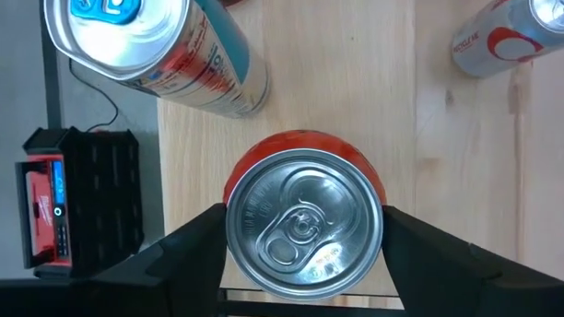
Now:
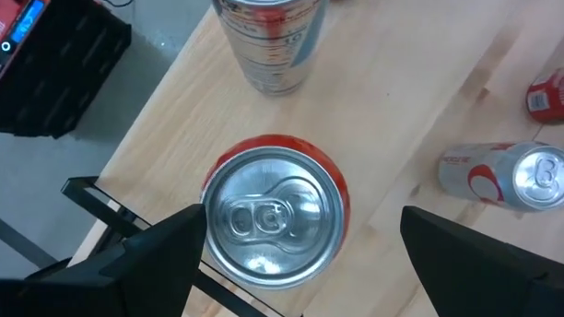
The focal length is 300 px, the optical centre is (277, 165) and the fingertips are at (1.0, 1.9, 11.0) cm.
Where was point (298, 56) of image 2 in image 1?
[238, 72]
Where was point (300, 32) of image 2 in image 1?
[216, 54]
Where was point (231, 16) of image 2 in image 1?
[147, 87]
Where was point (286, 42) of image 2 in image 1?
[212, 71]
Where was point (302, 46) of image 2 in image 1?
[233, 61]
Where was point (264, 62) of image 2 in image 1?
[216, 97]
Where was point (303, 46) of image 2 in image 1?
[234, 61]
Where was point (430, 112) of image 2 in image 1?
[403, 22]
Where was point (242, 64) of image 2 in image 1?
[206, 109]
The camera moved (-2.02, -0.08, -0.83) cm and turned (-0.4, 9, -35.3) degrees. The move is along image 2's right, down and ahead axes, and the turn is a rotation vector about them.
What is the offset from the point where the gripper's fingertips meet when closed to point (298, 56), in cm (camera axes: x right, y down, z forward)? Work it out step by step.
In image 1: (238, 72)
Lens distortion: small
Corrected for the turn = (238, 72) rotated by (0.4, -9, 35.3) degrees = (255, 48)
Parallax in x = 255 - 298 = -43 px
Pixels from centre = 255 - 277 = -22 px
Depth = (focal length * move right - pixels from centre * move ahead) / parallax = (300 * (-2.02) - (-22) * (-0.83)) / (-43) = (-606 - 18.26) / (-43) = -624.26 / (-43) = 14.5 cm
Right of the camera = (x - centre x) * depth / focal length = (298 - 277) * 14.5 / 300 = 1.0 cm
Down from the camera = (y - centre y) * depth / focal length = (56 - 165) * 14.5 / 300 = -5.3 cm
From the fingertips = (right, down, depth) - fingertips = (1.0, -5.3, 14.5) - (1.0, 1.9, 11.0) = (0.0, -7.2, 3.5) cm
Between the fingers? no
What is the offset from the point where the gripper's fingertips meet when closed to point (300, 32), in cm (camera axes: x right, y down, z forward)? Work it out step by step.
In image 1: (216, 54)
Lens distortion: small
Corrected for the turn = (216, 54) rotated by (0.4, -9, 35.3) degrees = (248, 19)
Parallax in x = 248 - 300 = -52 px
Pixels from centre = 248 - 277 = -29 px
Depth = (focal length * move right - pixels from centre * move ahead) / parallax = (300 * (-2.02) - (-29) * (-0.83)) / (-52) = (-606 - 24.07) / (-52) = -630.07 / (-52) = 12.1 cm
Right of the camera = (x - centre x) * depth / focal length = (300 - 277) * 12.1 / 300 = 0.9 cm
Down from the camera = (y - centre y) * depth / focal length = (32 - 165) * 12.1 / 300 = -5.4 cm
From the fingertips = (right, down, depth) - fingertips = (0.9, -5.4, 12.1) - (1.0, 1.9, 11.0) = (-0.1, -7.3, 1.1) cm
Between the fingers? no
